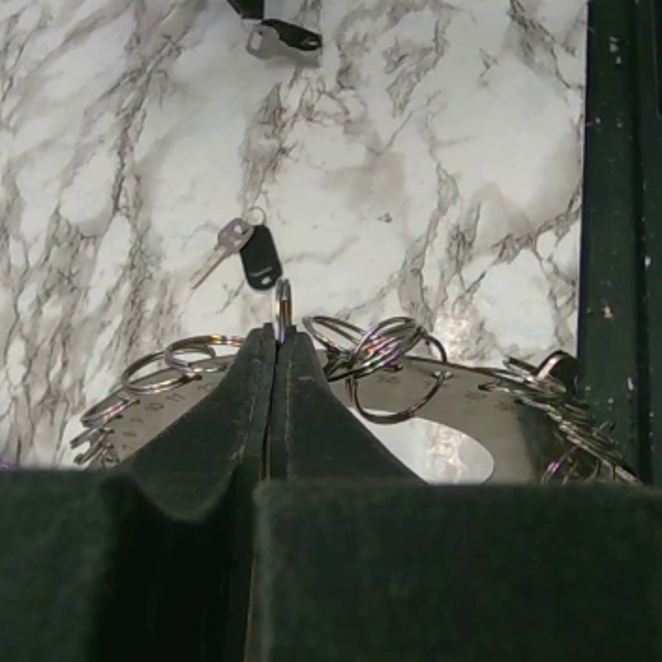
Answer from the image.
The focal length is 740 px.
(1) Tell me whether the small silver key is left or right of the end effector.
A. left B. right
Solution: A
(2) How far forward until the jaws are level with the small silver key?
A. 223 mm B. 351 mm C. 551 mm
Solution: A
